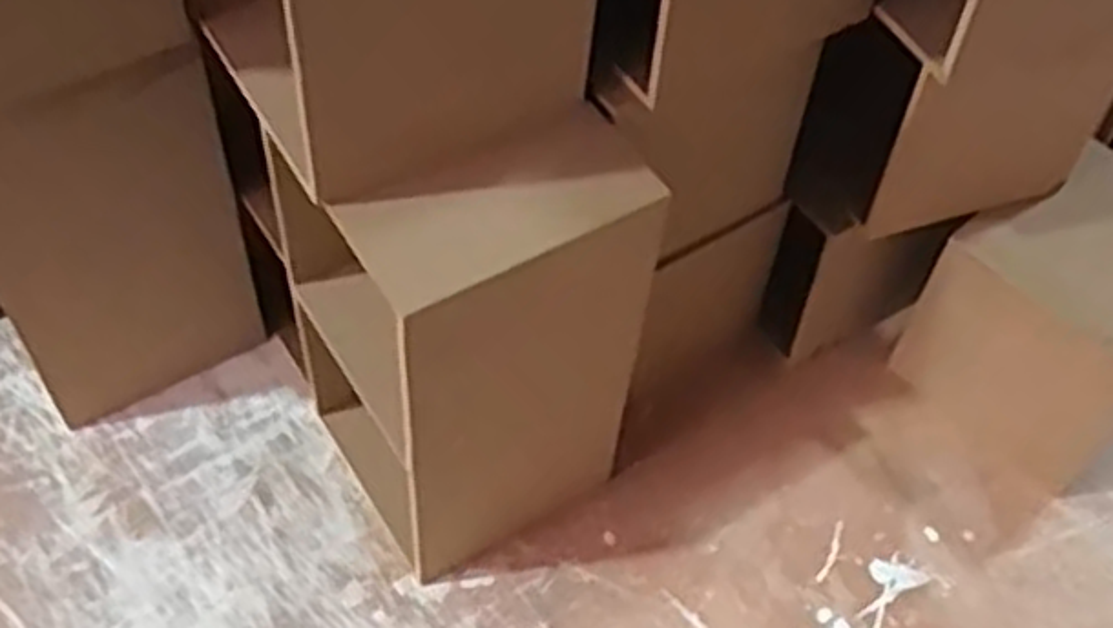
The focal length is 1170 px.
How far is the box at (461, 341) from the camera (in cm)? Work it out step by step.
Endpoints: (326, 347), (669, 194)
Real size ≈ 15.7 cm
Size in the image = √((669 − 326)² + (347 − 194)²) = 376 px
Distance = focal length × real size ÷ size in the image = 1170 × 15.7 ÷ 376 = 48.9 cm
